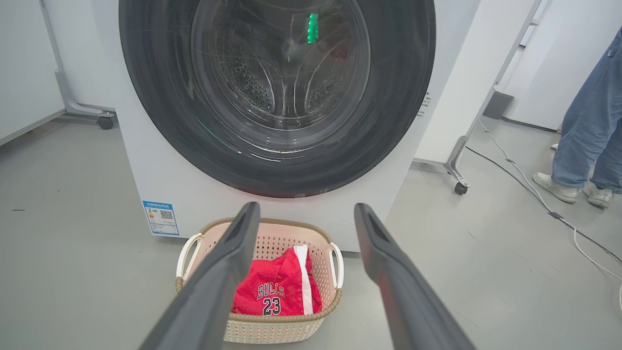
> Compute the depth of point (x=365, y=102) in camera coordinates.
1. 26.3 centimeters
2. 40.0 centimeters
2
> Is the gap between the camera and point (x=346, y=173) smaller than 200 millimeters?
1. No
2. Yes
1
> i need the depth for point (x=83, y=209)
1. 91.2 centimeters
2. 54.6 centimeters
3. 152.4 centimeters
2
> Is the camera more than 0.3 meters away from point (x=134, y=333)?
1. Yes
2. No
1
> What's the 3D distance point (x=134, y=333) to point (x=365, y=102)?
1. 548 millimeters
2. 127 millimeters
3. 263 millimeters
1
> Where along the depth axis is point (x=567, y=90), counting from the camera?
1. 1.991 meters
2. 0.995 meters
1
